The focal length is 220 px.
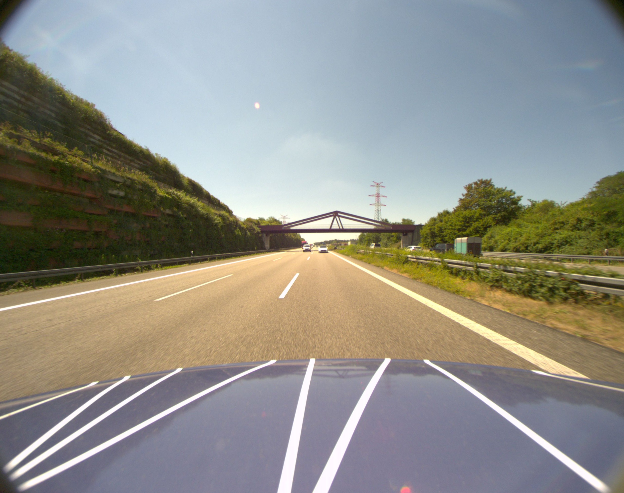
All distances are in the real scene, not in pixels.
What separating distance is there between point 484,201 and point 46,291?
56375mm

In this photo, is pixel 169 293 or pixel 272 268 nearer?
pixel 169 293

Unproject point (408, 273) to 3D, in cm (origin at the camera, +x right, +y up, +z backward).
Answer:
(478, -135, -1097)

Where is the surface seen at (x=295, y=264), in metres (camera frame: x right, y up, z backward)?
(-1.48, -1.57, -19.72)

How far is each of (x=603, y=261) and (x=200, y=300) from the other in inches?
1326

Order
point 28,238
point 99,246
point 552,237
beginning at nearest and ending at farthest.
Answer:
point 28,238 < point 99,246 < point 552,237

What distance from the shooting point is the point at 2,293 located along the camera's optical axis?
984 centimetres

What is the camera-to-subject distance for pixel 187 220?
2741 cm

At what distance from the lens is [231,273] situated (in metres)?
14.3

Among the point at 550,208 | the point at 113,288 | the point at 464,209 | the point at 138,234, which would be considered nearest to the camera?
the point at 113,288

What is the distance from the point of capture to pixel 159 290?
29.5ft

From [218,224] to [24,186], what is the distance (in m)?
21.6

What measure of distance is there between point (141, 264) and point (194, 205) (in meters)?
15.6

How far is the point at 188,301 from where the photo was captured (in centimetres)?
703

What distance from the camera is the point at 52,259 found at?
1273cm

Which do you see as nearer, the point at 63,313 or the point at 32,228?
the point at 63,313

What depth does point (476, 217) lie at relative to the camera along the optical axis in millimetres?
42484

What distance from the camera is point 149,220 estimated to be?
21.0m

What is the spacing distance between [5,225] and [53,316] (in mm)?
10618

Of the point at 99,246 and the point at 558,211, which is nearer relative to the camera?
the point at 99,246

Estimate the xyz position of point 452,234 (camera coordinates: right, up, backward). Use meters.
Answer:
(28.33, 2.30, -44.48)

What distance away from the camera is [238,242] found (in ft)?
137

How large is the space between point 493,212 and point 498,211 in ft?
5.50
